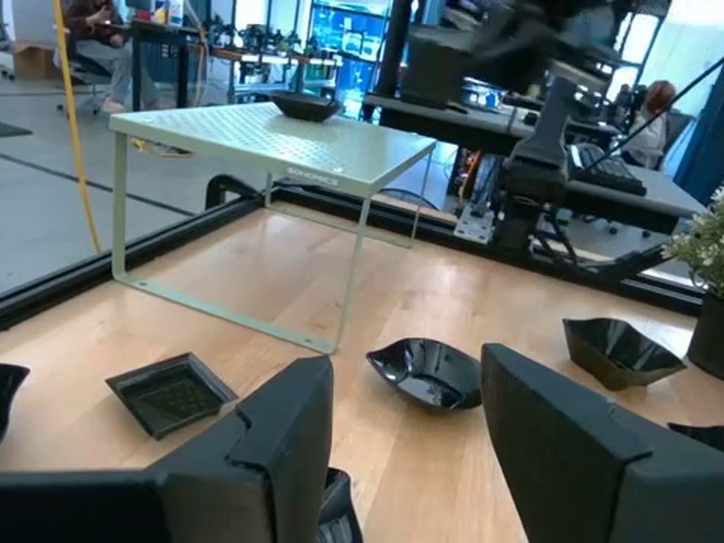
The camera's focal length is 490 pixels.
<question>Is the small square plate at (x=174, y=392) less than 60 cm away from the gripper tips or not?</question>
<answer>Yes</answer>
